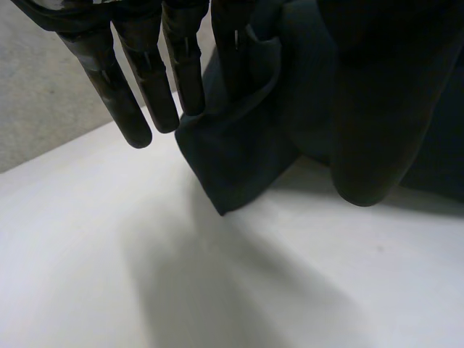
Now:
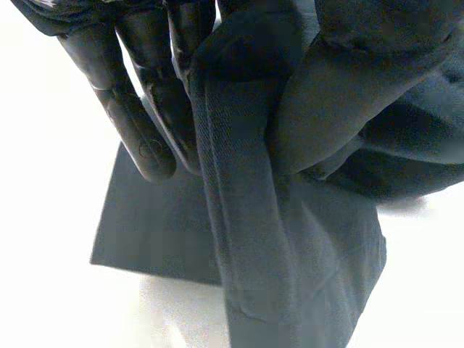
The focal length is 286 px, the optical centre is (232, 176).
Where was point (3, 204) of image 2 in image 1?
[75, 183]
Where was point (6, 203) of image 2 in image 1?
[77, 181]
